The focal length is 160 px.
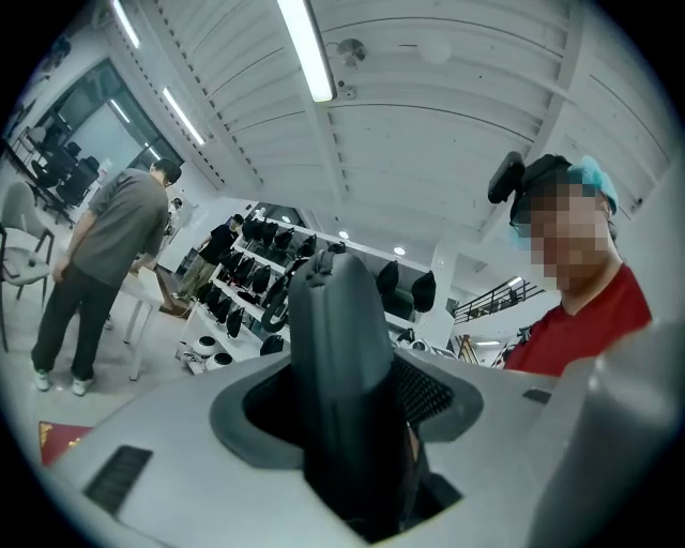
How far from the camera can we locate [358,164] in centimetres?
169.6

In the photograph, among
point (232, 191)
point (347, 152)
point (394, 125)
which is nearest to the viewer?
point (394, 125)

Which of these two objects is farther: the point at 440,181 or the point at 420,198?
the point at 420,198

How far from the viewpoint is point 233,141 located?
76.64 inches

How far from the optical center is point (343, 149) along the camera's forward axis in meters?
1.58

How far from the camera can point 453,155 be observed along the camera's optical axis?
112.1 centimetres

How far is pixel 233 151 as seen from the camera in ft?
6.70

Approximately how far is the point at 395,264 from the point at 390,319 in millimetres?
376

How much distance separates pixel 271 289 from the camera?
115.3 centimetres

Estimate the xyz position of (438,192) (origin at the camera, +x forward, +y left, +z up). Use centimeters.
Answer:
(153.9, -101.8, 88.5)

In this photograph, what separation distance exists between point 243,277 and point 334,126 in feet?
5.83

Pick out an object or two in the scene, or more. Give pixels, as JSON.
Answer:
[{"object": "case", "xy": [340, 354]}]

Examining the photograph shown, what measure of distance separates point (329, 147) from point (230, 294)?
180.4 cm

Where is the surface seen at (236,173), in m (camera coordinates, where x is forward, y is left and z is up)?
(2.801, 2.406, 2.146)

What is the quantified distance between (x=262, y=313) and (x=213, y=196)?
164.91 inches

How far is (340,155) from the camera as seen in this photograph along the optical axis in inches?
65.84

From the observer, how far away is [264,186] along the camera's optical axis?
2890 mm

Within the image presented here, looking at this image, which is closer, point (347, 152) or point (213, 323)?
point (213, 323)
